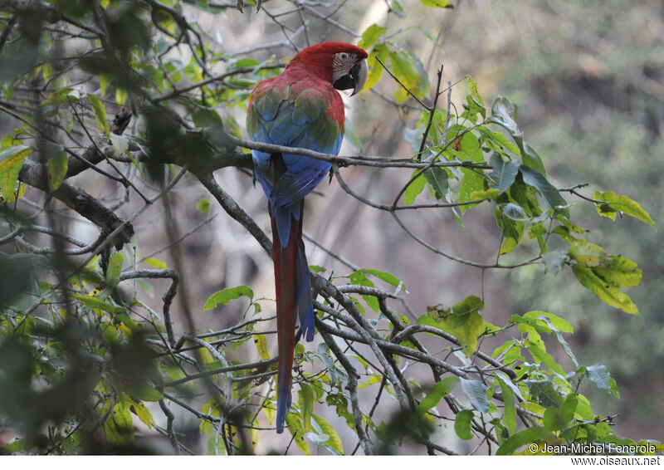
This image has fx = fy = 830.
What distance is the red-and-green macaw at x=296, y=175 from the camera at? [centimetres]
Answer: 189.5
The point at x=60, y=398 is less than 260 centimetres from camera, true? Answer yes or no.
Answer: Yes.
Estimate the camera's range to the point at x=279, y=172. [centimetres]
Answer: 191.5
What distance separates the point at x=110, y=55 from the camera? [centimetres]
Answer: 110.6
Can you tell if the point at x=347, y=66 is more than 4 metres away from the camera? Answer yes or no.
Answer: No.
